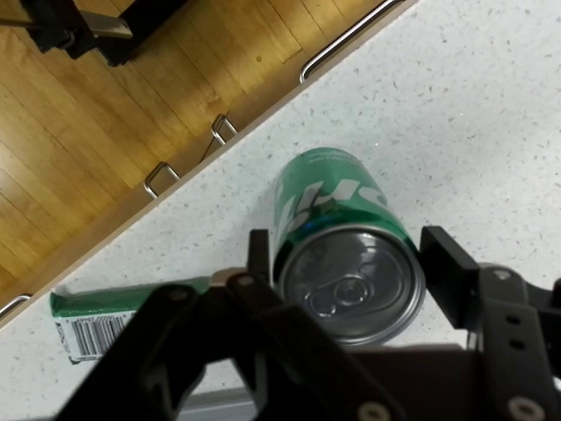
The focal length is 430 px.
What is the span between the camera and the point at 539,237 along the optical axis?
26.7 cm

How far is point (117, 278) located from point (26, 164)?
3.423 ft

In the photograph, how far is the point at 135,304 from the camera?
0.26 metres

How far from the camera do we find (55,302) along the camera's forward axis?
0.26m

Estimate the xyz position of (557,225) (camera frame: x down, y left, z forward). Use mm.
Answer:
(9, -167, 264)

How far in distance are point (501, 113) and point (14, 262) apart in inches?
53.18

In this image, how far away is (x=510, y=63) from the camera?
0.751 feet

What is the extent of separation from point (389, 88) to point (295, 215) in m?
0.10

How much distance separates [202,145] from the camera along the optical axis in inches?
43.84

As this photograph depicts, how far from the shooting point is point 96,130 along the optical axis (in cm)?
109.4

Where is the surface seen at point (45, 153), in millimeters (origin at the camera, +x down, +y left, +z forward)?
(-152, 626, 1114)

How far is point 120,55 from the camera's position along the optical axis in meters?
0.95

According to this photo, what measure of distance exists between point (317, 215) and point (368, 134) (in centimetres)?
10.0

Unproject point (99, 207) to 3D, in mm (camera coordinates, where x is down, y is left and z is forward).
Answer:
(-8, 505, 1171)

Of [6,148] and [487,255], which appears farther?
[6,148]

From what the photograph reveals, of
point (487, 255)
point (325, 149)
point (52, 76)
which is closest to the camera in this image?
point (325, 149)

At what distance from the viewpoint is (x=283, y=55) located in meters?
1.03

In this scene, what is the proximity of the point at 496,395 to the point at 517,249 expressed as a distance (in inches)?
8.90

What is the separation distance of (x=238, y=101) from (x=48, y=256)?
0.72 metres

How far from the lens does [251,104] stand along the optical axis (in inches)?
42.34

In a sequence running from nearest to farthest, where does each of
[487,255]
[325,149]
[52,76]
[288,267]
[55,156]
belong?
[288,267]
[325,149]
[487,255]
[52,76]
[55,156]

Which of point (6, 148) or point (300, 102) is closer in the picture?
point (300, 102)

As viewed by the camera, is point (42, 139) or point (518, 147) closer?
point (518, 147)
